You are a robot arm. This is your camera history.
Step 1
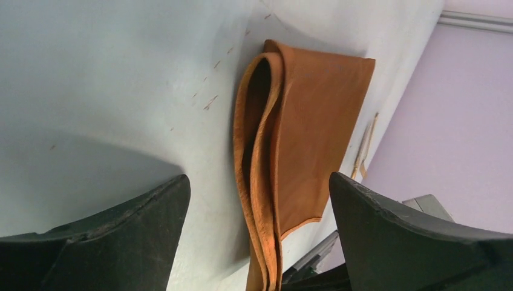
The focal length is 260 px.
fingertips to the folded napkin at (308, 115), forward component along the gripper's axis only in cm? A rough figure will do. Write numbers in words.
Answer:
ten centimetres
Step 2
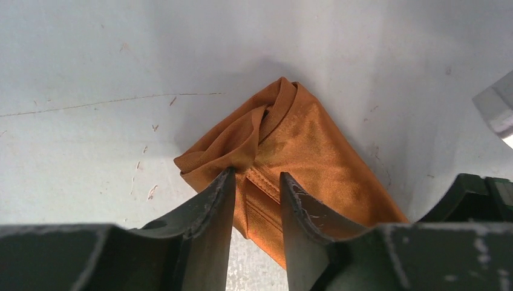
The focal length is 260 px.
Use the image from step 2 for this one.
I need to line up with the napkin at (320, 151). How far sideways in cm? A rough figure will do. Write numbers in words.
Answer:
right by four centimetres
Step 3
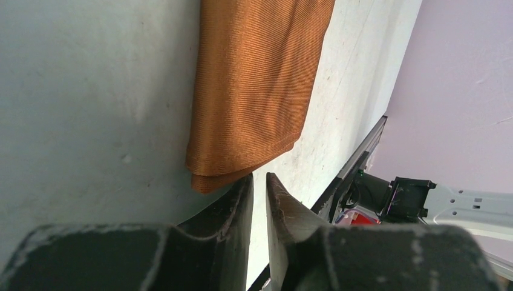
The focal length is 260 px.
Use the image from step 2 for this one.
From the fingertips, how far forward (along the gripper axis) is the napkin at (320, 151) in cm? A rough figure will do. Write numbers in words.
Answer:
two centimetres
